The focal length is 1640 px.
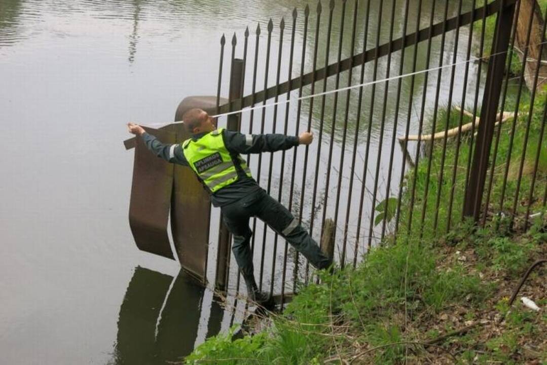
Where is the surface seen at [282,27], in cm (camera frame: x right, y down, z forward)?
(6, -113, 1204)

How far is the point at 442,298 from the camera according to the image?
1059 cm

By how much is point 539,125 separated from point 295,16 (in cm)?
660

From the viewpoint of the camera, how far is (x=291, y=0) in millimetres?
46031

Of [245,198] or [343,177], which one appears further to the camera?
[343,177]

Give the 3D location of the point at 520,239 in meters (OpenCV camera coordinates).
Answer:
(1.78, 0.41, 11.80)

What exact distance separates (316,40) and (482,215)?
1.93 meters

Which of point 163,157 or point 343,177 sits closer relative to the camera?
point 163,157

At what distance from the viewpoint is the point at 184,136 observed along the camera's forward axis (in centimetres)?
1369

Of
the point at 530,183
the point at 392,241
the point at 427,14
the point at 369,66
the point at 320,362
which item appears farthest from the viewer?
the point at 427,14

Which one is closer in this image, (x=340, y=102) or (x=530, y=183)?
(x=530, y=183)

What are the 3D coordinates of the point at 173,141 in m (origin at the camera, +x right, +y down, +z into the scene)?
(-0.84, -0.35, 13.76)

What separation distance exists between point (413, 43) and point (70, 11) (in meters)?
23.4

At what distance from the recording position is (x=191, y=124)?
12516 mm

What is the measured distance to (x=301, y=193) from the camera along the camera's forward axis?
1267 cm

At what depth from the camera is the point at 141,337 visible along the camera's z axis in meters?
13.1

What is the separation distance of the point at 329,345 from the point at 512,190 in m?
4.74

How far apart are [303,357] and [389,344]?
3.02ft

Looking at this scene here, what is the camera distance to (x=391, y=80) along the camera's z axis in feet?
96.7

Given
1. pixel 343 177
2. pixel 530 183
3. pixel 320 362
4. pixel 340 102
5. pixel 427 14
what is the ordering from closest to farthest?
pixel 320 362 < pixel 530 183 < pixel 343 177 < pixel 340 102 < pixel 427 14

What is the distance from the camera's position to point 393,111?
82.9ft

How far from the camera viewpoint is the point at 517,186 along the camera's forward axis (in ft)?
38.6

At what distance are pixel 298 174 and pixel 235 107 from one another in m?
6.44
